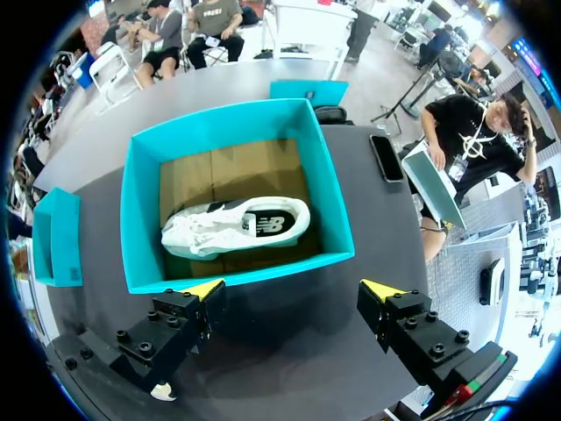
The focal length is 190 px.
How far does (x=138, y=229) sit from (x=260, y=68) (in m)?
0.764

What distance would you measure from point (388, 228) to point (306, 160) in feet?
0.882

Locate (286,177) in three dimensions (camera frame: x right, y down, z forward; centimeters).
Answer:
(-1.6, -8.6, 41.1)

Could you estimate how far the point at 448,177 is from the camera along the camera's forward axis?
737 mm

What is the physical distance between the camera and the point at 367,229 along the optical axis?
0.422 meters

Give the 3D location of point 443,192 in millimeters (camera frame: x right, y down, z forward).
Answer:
(592, -91, 549)

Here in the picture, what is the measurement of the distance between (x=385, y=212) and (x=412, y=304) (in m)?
0.424

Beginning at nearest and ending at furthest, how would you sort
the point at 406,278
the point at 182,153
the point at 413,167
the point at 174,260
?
the point at 174,260, the point at 182,153, the point at 406,278, the point at 413,167

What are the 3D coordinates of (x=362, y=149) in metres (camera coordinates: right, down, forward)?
(0.194, -0.185, 0.469)

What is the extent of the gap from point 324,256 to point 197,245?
21.1cm

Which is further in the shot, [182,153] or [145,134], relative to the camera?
[182,153]

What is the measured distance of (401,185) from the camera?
0.467m

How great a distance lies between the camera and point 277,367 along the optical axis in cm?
32.2

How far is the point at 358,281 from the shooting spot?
0.392 meters

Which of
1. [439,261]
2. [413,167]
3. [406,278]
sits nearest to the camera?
[406,278]

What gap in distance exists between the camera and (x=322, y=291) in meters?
0.376

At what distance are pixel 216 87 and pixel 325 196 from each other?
2.429ft

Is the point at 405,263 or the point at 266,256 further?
the point at 405,263

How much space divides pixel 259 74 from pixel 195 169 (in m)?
0.586

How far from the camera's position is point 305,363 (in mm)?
333

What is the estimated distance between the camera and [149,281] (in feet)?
0.839

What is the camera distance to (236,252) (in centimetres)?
36.1
